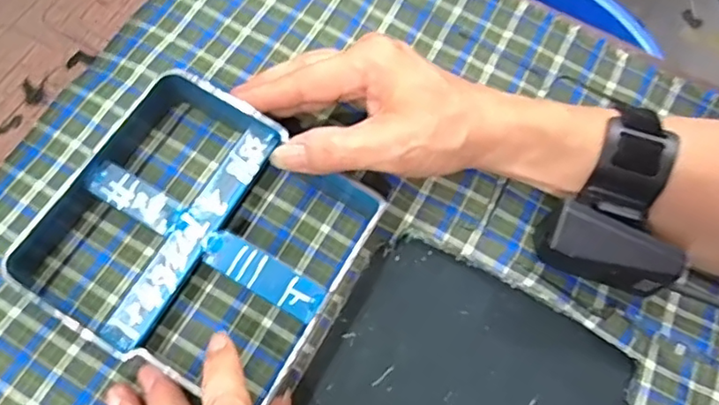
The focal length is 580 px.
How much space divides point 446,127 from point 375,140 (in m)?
0.04

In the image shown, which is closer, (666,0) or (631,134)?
(631,134)

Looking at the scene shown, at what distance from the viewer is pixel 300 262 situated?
33.0 centimetres

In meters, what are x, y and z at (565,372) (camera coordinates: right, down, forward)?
(0.114, 0.095, 0.336)

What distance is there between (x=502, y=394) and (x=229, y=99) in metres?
0.22

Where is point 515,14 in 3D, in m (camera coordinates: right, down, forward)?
(0.109, -0.132, 0.412)

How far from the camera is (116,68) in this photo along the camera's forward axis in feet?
1.19

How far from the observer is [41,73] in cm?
36.4

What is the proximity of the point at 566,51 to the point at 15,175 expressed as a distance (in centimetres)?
36.8

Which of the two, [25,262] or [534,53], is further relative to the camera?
[534,53]

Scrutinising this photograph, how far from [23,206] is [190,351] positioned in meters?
0.13

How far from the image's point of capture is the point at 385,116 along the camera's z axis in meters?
0.30

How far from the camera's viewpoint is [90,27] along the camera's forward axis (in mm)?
383

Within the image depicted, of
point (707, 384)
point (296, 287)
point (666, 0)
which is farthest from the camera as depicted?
point (666, 0)

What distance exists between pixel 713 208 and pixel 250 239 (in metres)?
0.25

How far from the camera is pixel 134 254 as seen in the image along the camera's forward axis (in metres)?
0.32

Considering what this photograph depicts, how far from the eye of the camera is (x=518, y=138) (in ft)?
1.04

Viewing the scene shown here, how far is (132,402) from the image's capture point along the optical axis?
281 mm

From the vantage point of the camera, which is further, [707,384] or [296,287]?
[707,384]

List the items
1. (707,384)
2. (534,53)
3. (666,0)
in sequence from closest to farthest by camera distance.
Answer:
(707,384)
(534,53)
(666,0)

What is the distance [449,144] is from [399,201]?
0.06 metres

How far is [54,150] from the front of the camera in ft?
1.10

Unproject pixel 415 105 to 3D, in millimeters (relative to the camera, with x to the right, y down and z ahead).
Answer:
(28, -50, 298)
